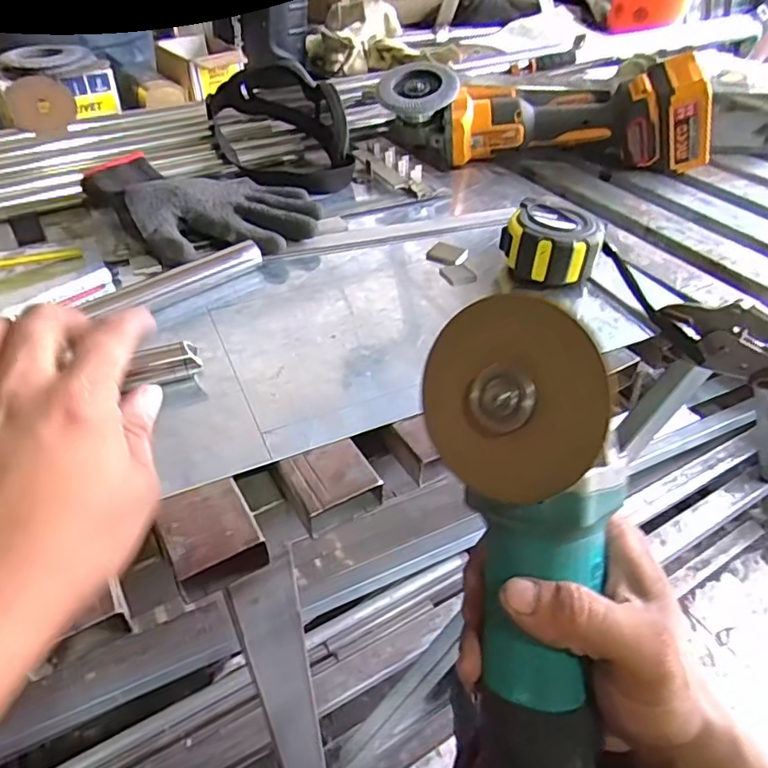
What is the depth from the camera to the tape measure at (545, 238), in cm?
51.5
